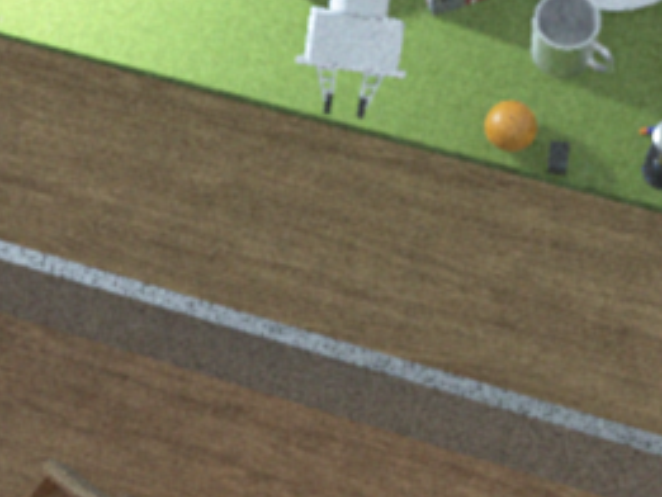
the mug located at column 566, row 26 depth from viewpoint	5 ft
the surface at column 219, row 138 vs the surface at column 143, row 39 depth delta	2 ft
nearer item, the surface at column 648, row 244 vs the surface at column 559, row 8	The surface at column 559, row 8
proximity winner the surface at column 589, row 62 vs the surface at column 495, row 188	The surface at column 589, row 62
